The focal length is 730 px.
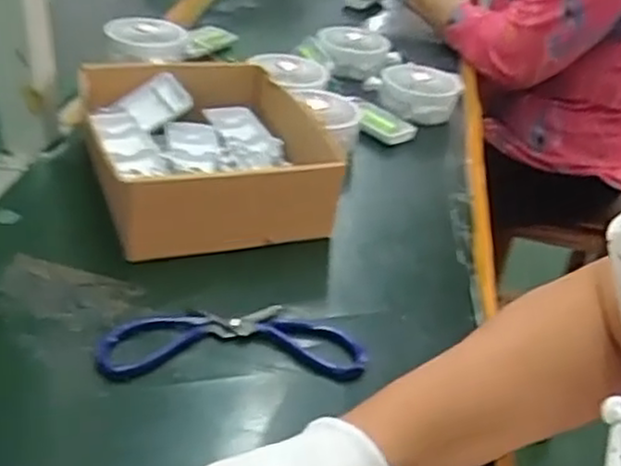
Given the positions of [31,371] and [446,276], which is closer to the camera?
[31,371]

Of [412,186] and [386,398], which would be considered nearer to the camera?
[386,398]

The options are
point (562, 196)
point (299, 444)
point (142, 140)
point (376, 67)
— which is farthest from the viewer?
point (562, 196)

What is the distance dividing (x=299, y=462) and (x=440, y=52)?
2.766 feet

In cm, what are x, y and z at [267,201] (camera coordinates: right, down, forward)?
(-3.3, -2.4, 56.3)

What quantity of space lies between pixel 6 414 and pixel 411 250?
34.1 cm

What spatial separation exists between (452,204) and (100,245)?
1.046 ft

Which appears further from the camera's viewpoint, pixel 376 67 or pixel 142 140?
pixel 376 67

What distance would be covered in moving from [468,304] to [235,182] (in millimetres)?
201

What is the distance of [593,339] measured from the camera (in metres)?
0.405

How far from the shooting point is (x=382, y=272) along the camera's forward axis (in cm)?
59.2

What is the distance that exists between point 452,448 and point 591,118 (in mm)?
769

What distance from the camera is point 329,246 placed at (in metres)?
0.608

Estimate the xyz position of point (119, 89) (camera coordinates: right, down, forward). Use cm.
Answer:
(-17.4, -13.1, 68.6)

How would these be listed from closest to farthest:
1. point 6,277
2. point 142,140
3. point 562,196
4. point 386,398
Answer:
1. point 386,398
2. point 6,277
3. point 142,140
4. point 562,196

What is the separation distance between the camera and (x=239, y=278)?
21.85 inches

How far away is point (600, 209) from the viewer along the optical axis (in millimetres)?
1124

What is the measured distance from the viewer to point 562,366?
0.397m

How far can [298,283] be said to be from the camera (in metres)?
0.562

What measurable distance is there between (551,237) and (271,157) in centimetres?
64.1

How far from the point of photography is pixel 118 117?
667mm

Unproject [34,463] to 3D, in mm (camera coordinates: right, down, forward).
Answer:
(-152, 127, 405)

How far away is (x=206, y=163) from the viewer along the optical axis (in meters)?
0.648
